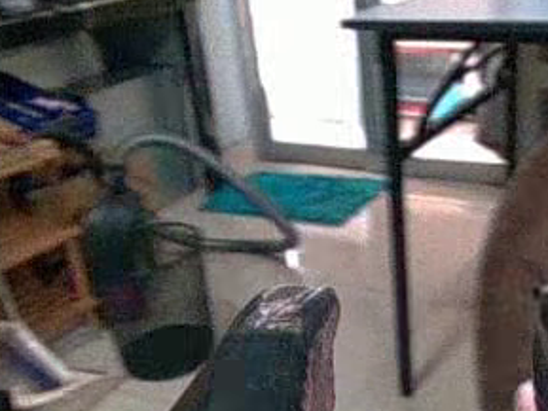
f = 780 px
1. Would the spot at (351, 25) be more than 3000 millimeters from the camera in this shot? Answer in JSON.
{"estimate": false}
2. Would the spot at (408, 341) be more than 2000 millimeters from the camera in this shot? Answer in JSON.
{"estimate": false}
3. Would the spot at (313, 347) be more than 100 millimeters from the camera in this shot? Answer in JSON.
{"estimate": false}
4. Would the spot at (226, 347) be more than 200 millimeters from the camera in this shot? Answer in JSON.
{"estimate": false}
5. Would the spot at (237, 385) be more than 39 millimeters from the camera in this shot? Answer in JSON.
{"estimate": true}
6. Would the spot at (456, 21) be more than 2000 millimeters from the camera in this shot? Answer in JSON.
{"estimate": false}
